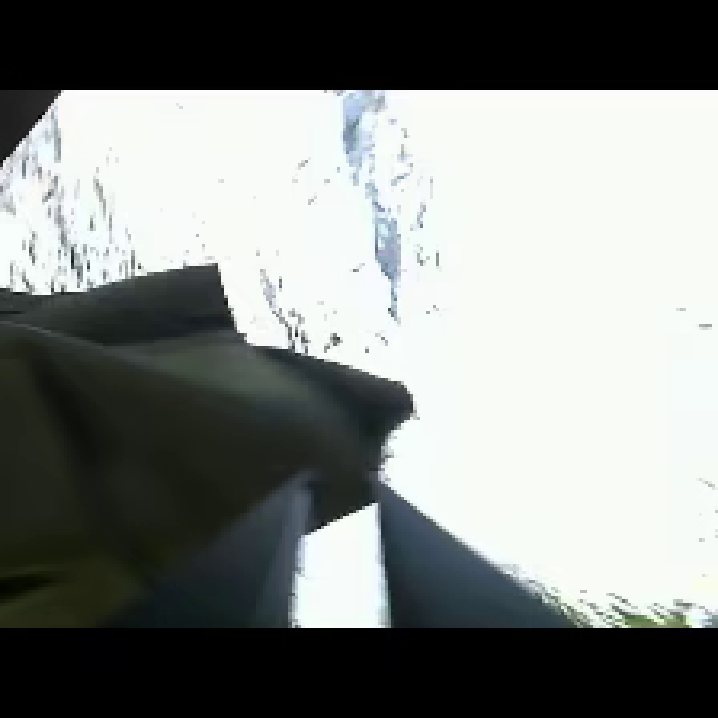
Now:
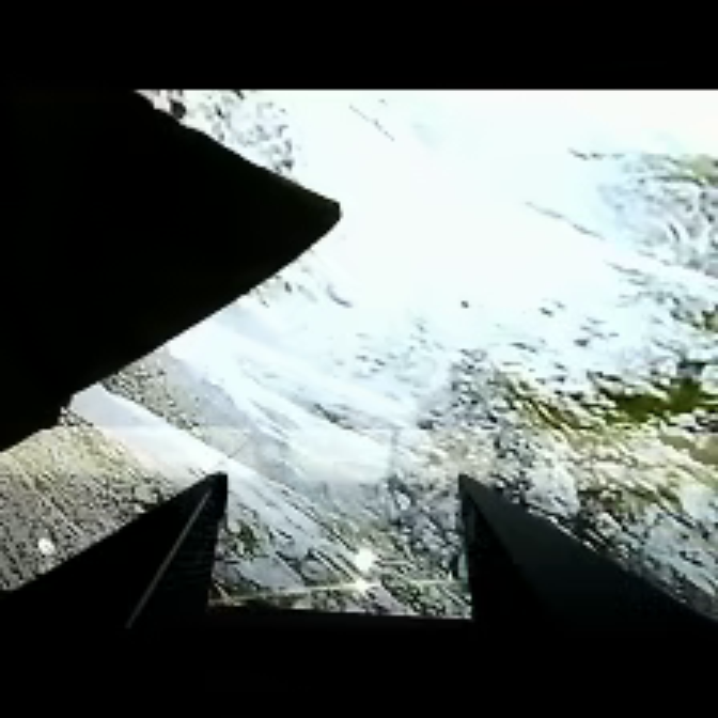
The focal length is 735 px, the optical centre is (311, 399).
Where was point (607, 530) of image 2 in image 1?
out of view
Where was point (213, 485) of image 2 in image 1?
on the gripper
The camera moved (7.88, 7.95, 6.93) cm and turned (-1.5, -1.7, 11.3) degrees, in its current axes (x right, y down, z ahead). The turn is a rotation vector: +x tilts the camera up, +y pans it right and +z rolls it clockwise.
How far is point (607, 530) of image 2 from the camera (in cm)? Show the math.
Same point in image 1: out of view, so can't triangulate
Depth ≈ 25.5 cm
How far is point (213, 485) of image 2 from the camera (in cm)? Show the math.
Same point in image 1: it moves with the camera, so can't triangulate
Depth ≈ 15.6 cm
